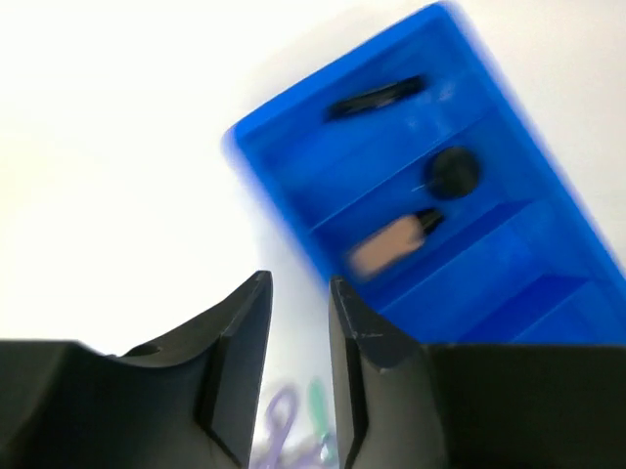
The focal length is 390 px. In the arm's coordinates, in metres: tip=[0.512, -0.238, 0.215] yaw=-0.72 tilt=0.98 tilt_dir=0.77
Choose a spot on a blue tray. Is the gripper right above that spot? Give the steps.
Blue tray: pixel (514, 269)
Where the gripper would land: (280, 276)
Error right in the image ≈ 0.220 m
Error up in the image ≈ 0.007 m
Image right, in the arm's axes = (cos(yaw), sin(yaw)) = (cos(-0.72), sin(-0.72)) = (0.752, -0.659)
Image up, in the arm's axes = (-sin(yaw), cos(yaw)) = (0.659, 0.752)
Move = error right · image right + error up · image up = 0.220 · (0.752, -0.659) + 0.007 · (0.659, 0.752) = (0.170, -0.140) m
Target = tip + move = (0.512, -0.238) + (0.170, -0.140) = (0.682, -0.378) m
Distance to move = √(0.170² + (-0.140)²) = 0.220 m
Lined up (within 0.02 m)? 0.220 ≥ 0.02, so no
